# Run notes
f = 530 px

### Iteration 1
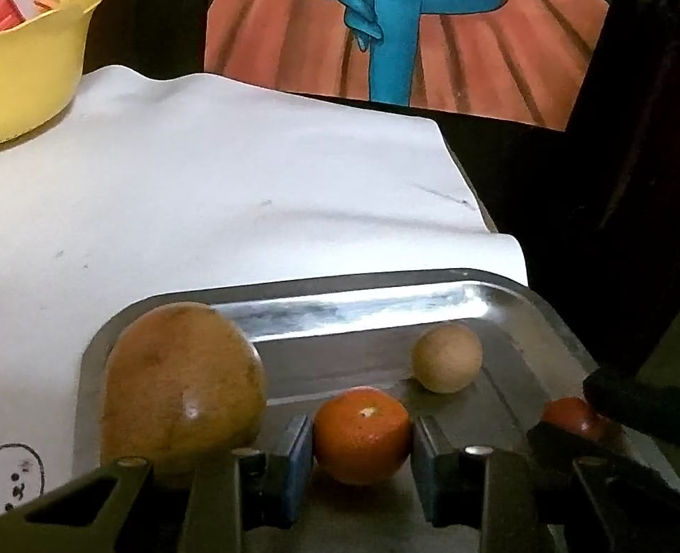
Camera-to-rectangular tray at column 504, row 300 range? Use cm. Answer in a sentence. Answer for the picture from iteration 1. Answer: The depth is 24.1 cm.
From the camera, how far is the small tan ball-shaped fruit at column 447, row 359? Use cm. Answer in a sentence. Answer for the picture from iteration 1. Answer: I'd estimate 19.3 cm.

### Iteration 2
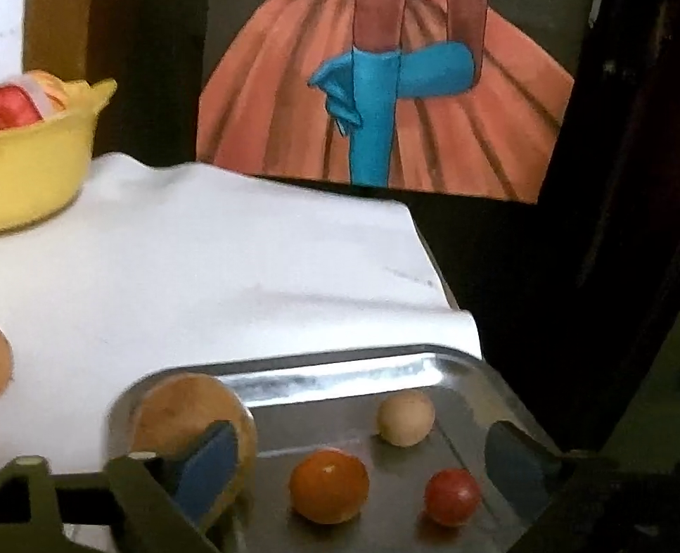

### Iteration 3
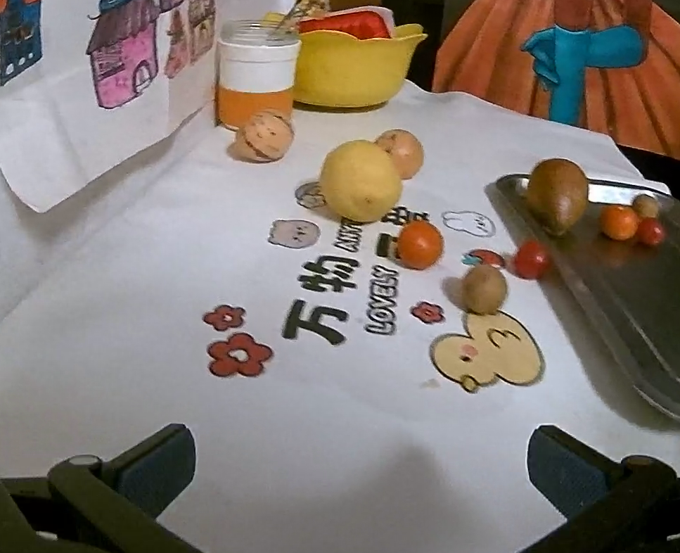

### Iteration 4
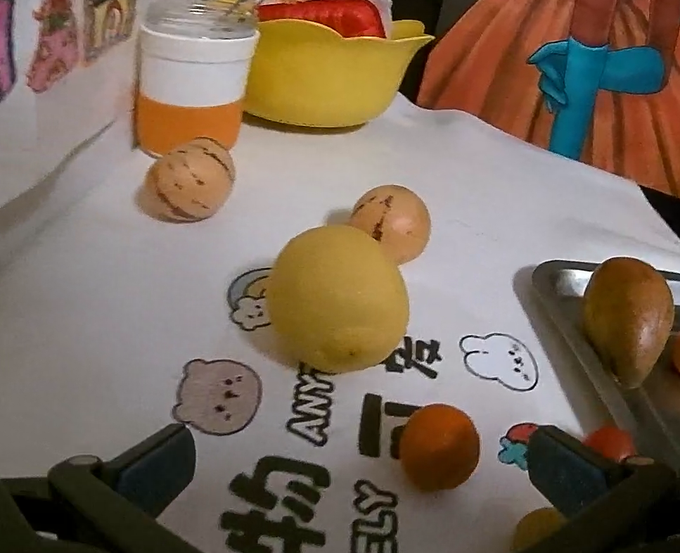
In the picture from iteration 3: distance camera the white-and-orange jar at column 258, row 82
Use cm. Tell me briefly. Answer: Roughly 48.6 cm.

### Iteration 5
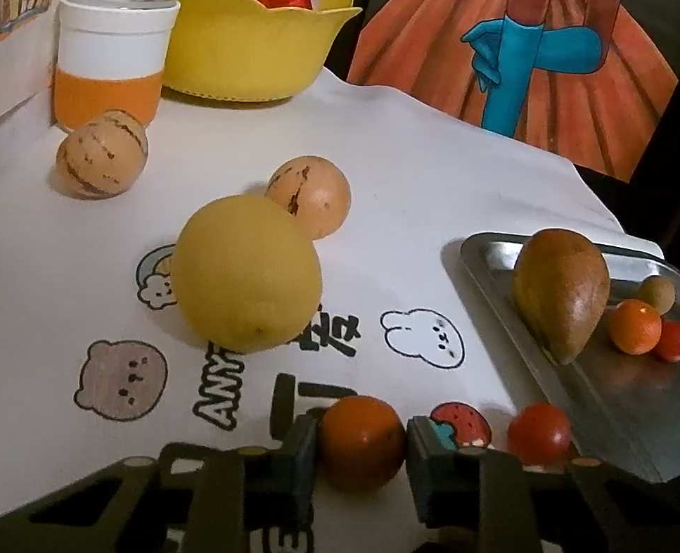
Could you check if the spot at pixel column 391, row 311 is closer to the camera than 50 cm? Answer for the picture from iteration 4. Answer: Yes
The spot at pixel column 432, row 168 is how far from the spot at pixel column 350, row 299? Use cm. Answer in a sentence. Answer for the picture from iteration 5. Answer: I'd say 21.1 cm.
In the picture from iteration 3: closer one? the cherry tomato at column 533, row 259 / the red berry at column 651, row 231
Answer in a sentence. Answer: The nearer one is the cherry tomato.
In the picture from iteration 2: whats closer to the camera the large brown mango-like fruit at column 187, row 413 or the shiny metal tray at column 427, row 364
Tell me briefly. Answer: the large brown mango-like fruit
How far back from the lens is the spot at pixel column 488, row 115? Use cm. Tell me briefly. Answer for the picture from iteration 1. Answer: Maybe 78.5 cm.
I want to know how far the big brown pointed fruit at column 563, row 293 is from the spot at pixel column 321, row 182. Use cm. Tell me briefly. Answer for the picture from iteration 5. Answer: Somewhere around 13.1 cm.
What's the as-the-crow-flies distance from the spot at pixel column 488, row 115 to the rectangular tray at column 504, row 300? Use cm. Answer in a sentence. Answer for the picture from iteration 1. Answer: That's roughly 62.7 cm.
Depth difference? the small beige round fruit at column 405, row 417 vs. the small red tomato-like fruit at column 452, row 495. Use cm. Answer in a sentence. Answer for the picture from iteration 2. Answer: The small beige round fruit at column 405, row 417 sits 4.0 cm further back.
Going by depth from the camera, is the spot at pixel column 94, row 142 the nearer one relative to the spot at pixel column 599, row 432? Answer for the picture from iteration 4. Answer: No
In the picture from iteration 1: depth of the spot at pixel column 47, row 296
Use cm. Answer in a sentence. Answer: The camera is 21.9 cm from the spot at pixel column 47, row 296.
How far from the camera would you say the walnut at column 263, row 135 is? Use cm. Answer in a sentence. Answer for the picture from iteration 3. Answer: It's roughly 42.6 cm from the lens.
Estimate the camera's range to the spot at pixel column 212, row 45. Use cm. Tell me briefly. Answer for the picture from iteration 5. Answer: Roughly 35.9 cm from the viewpoint.
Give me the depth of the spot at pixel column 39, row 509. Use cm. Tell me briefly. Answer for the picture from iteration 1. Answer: Approximately 7.2 cm.
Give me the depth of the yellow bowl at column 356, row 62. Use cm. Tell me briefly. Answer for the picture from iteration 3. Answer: Estimated at 53.9 cm.
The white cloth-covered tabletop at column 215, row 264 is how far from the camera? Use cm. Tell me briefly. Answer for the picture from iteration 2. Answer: Looks like 38.3 cm.
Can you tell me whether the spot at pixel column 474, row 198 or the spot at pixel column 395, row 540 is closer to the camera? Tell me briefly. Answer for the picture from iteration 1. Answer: The spot at pixel column 395, row 540, I think.
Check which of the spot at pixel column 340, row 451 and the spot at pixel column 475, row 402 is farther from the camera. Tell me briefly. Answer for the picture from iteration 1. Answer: The spot at pixel column 475, row 402, by depth.
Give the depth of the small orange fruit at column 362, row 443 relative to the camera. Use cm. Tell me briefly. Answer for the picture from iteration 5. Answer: 13.5 cm, roughly.
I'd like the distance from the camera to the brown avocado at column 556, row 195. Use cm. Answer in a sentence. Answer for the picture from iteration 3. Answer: That's 36.1 cm.
